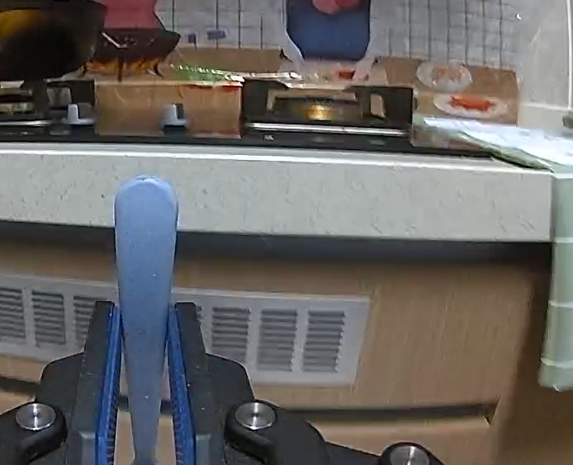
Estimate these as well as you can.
[INFO] the spot at x=12, y=73 camera range: 537mm
[INFO] 3D dist the spot at x=125, y=119 to the spot at x=80, y=420: 848mm
[INFO] the spot at x=125, y=119 depth (from camera): 855mm
[INFO] measured depth of the spot at x=80, y=420: 79mm
[INFO] greater camera distance (the spot at x=385, y=328, the spot at x=30, y=198): The spot at x=385, y=328
[INFO] range to the spot at x=7, y=230: 364mm
[INFO] camera range to the spot at x=345, y=5: 862mm
